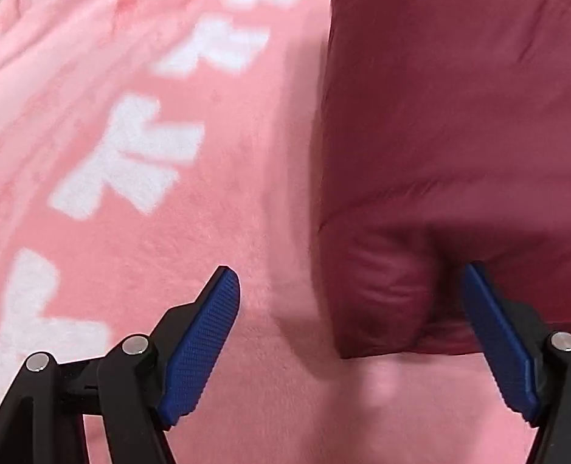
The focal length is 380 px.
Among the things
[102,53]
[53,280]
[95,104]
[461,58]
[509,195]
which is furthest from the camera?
[102,53]

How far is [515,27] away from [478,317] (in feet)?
0.504

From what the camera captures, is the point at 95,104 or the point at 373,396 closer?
the point at 373,396

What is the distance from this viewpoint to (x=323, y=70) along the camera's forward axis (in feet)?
0.922

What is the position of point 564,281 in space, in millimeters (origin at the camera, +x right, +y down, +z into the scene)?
(94, 22, 103)

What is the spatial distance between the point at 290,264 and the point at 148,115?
0.538 ft

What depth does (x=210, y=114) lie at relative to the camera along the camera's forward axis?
0.843ft

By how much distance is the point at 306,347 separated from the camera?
0.165 m

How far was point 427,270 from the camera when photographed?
0.390 feet

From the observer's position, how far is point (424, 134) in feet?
0.424

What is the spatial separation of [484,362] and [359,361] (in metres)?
0.058

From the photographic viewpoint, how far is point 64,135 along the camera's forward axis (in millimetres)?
258

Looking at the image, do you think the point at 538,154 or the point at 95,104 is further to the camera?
the point at 95,104

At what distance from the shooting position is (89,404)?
0.235 feet

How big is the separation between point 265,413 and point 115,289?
9.9 centimetres

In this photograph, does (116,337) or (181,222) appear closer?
(116,337)

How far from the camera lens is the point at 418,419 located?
14.1 centimetres

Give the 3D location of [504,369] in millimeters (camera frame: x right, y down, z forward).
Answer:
(49, 35, 73)

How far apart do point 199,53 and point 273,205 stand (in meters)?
0.189

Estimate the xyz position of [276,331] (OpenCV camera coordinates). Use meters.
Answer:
(-0.005, 0.046, 0.170)

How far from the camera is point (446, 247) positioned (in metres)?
0.116

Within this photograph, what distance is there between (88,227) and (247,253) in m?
0.103

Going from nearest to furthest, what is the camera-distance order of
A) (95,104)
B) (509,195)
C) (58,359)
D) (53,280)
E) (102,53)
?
1. (509,195)
2. (58,359)
3. (53,280)
4. (95,104)
5. (102,53)
